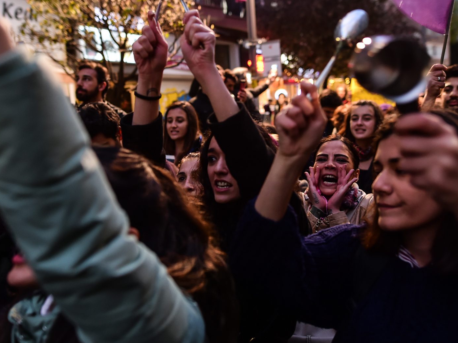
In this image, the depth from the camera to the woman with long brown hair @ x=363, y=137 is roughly 289 cm.
